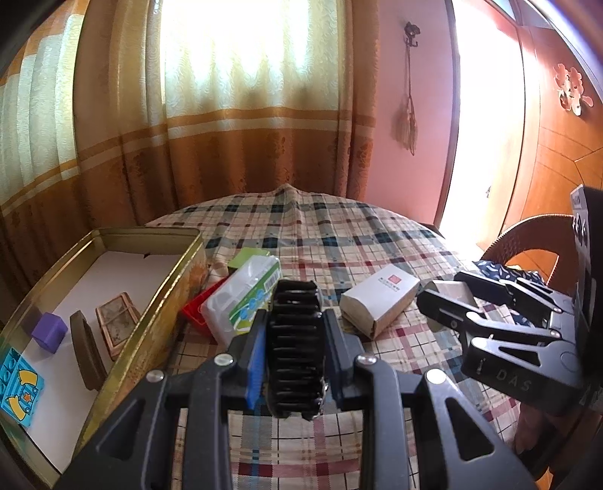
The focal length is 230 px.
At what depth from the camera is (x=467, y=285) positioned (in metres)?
0.157

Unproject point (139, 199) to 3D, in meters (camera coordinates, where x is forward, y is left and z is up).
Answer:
(0.619, 0.514, 0.193)

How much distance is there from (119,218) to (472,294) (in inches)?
33.70

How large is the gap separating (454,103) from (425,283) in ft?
3.308

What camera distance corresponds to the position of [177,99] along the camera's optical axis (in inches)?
18.43

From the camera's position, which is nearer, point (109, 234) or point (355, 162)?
point (109, 234)

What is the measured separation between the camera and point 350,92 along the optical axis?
51.1 cm

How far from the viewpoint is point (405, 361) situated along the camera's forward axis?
0.161 meters

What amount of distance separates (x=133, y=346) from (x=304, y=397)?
111 millimetres

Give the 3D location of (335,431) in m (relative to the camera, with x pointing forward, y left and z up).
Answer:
(0.120, -0.027, -0.116)

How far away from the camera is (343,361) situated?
78 mm

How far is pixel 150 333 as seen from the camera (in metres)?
0.136

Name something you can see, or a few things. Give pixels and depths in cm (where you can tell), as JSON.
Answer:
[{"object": "green-labelled box", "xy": [245, 302], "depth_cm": 16.1}, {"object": "black ribbed hair clip", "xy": [296, 339], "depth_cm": 10.5}, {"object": "gold tin", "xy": [158, 302], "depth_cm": 15.0}, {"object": "purple cube", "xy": [49, 332]}]

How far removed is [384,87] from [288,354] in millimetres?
915

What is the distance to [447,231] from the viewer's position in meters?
1.091

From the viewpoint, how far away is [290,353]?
10.4 centimetres

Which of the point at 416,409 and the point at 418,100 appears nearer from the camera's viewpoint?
the point at 416,409

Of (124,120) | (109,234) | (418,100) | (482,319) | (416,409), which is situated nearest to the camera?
(416,409)
